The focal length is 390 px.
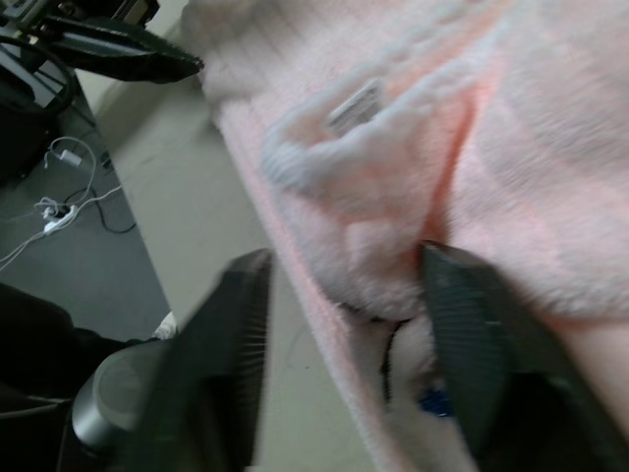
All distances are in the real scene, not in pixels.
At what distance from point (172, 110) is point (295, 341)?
0.585ft

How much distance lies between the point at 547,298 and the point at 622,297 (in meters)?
0.011

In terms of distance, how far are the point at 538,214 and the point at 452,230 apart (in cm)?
1.8

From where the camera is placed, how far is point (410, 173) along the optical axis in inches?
3.59

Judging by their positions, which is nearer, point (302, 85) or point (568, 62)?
point (568, 62)

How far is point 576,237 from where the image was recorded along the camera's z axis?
7.4 cm

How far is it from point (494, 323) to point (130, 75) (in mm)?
179

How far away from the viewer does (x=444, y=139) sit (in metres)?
0.092

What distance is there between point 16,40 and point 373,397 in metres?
0.205

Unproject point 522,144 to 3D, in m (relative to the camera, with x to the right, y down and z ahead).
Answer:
(0.045, -0.019, 0.081)

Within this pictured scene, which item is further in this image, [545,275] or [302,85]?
[302,85]

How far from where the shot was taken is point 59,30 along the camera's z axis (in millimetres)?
173

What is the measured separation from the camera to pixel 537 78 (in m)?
0.080

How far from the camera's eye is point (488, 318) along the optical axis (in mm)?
65

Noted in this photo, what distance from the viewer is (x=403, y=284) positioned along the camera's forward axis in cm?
9.5

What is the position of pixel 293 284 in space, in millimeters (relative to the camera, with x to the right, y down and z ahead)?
(-5, 17, 127)

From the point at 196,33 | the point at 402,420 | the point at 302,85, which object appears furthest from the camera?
the point at 196,33

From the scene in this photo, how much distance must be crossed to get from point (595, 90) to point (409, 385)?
0.245ft

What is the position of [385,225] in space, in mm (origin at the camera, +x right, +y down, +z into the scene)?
(18, -2, 91)

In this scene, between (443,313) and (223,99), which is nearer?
(443,313)

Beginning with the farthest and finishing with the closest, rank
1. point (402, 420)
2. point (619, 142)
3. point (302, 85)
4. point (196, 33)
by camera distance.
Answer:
point (196, 33), point (302, 85), point (402, 420), point (619, 142)

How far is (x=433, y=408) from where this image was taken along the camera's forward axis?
0.092 meters

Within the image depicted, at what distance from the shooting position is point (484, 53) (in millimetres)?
92
